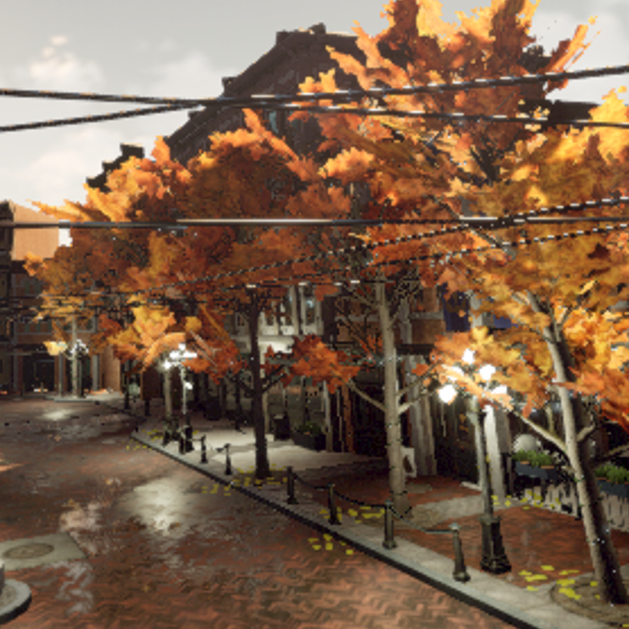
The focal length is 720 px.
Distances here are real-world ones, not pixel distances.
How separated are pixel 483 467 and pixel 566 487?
5.69 m

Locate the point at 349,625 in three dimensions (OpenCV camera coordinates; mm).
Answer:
(385, 4552, 12193)

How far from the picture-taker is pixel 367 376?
24.2m

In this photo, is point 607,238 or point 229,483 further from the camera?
point 229,483

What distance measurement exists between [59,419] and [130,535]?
22023 mm

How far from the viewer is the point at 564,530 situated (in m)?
16.5

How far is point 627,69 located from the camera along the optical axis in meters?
2.52

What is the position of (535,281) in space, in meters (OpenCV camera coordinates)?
(3.11, -0.58, 11.30)

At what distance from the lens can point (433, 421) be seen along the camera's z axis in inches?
846

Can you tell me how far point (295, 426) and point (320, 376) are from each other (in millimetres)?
11025

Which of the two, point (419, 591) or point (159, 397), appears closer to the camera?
point (419, 591)

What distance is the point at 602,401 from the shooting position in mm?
11214

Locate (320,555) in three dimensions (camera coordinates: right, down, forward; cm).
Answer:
(-5, 455, 1545)

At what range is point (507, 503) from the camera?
60.0 ft

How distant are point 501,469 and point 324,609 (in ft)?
24.9

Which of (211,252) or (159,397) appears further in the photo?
(159,397)

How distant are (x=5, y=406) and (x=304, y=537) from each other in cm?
3415

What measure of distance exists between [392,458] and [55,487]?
10568 millimetres

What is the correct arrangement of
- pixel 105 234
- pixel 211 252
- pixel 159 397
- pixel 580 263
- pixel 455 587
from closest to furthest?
pixel 580 263
pixel 455 587
pixel 211 252
pixel 105 234
pixel 159 397

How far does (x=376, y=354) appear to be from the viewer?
18.2 m

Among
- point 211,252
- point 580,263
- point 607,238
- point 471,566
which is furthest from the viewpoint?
point 211,252

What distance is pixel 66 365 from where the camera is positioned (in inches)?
2046

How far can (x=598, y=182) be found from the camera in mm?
10469
